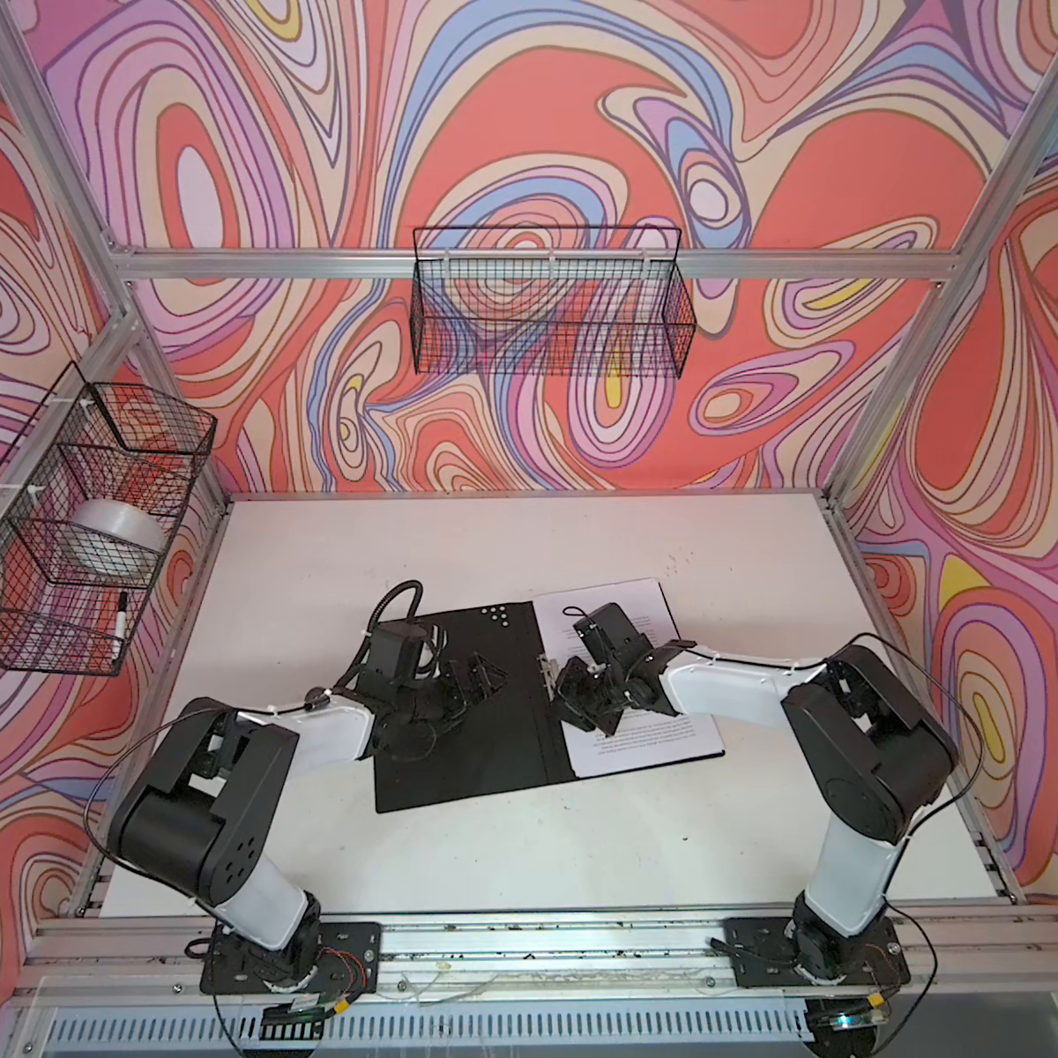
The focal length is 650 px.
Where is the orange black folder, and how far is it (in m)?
(517, 740), 0.916 m
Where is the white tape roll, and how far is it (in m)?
(112, 540), 0.709 m
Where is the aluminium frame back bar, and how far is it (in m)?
(642, 264), 0.904 m
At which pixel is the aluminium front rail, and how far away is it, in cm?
(69, 957), 75.7 cm
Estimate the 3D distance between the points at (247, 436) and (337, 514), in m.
0.21
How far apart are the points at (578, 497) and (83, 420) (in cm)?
82.0
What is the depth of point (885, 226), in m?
0.92
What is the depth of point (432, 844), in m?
0.85
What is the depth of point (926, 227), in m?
0.91
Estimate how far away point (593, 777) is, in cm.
89.9
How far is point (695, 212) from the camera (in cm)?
90.4
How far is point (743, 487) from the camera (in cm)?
129.1
